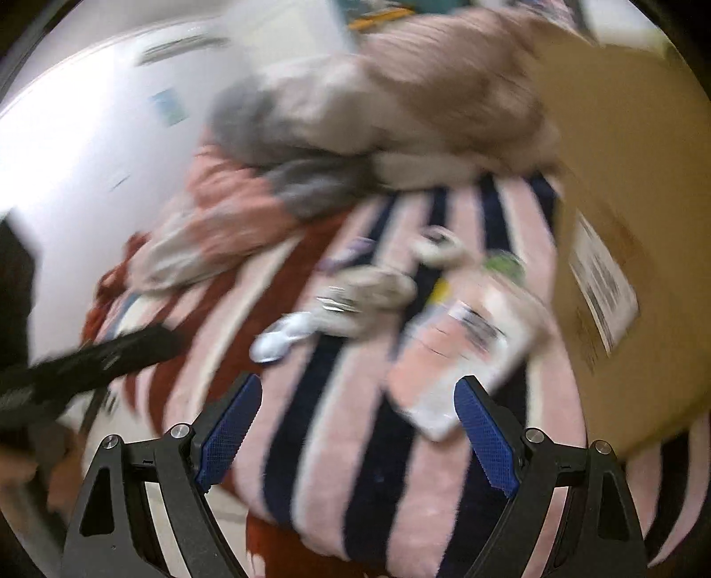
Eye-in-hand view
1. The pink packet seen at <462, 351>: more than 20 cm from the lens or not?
No.
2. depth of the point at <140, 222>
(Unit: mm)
About 1619 mm from the camera.
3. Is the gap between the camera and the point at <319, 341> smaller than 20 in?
Yes.
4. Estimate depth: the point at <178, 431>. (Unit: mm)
It's roughly 69 mm from the lens.
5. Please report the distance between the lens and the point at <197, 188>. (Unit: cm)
Maybe 46.1 cm.
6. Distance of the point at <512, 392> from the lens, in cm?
The camera is 14.4 cm from the point at <512, 392>.
